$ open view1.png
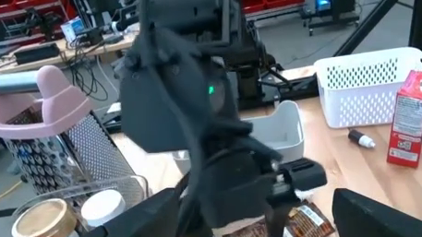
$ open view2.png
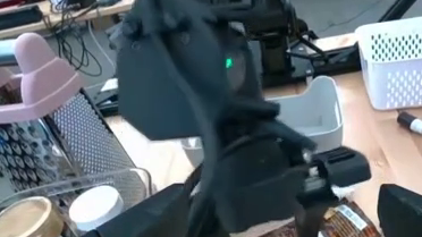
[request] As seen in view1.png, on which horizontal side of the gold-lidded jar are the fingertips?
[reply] right
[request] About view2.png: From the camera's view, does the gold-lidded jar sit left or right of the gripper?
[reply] left
